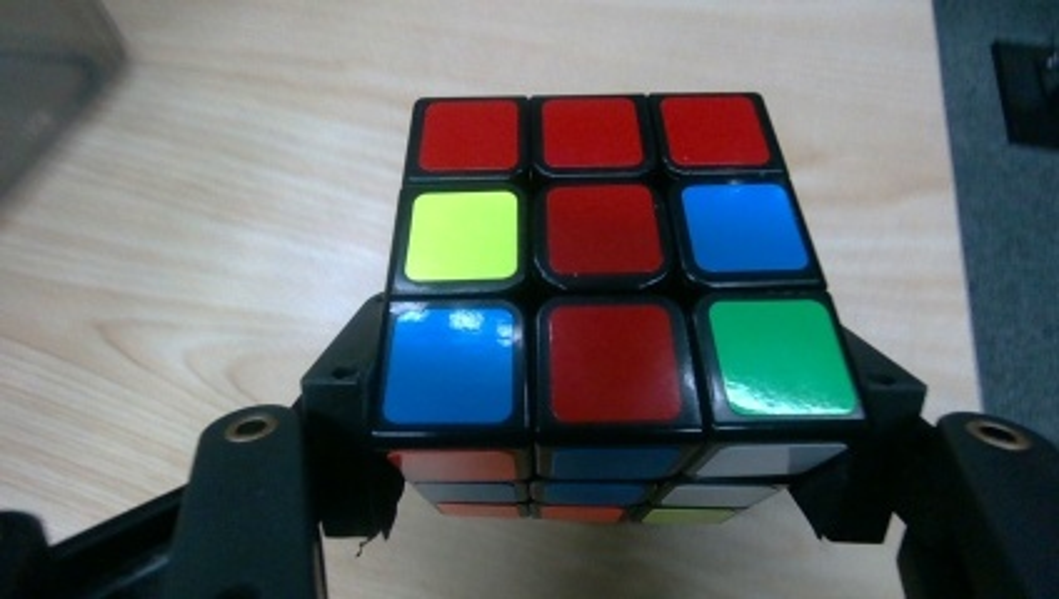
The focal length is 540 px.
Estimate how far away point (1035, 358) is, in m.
0.784
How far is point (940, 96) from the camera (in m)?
0.196
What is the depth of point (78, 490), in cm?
13.9
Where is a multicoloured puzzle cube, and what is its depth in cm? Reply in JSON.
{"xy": [620, 383], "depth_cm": 6.0}
